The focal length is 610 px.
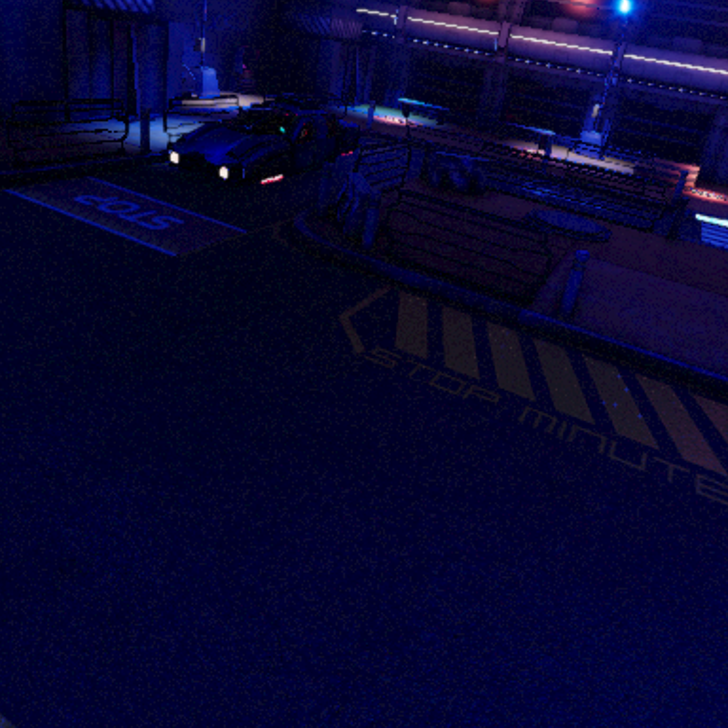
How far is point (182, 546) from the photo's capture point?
4.98m

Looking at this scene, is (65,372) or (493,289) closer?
(65,372)

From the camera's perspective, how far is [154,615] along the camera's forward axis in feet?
14.7

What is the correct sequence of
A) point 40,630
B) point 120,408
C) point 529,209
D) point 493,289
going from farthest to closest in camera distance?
point 529,209, point 493,289, point 120,408, point 40,630

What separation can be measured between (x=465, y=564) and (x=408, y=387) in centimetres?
253

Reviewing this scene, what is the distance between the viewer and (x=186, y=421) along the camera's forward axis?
624 cm

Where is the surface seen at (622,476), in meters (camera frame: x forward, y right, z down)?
(6.46, 2.71, 1.12)

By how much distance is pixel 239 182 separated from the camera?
12191 millimetres

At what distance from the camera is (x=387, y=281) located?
10.0 metres

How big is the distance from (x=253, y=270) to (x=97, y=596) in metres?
5.94

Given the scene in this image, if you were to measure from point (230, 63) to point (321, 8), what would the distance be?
4.67m

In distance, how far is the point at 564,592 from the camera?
5101 mm

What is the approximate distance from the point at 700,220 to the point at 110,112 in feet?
58.3

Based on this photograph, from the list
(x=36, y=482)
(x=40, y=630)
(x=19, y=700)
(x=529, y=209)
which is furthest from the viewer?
(x=529, y=209)

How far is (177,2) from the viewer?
21.3m

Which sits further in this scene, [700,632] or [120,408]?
[120,408]

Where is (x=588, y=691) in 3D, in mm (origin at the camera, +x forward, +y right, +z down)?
(4435, 1535, 2160)

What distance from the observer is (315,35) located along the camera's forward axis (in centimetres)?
2507

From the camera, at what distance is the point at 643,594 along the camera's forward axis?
5196 millimetres

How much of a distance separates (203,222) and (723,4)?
2301 centimetres

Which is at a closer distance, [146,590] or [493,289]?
[146,590]

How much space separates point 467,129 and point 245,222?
18.0m

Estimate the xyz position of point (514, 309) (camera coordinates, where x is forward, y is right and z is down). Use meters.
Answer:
(9.30, 2.35, -0.89)
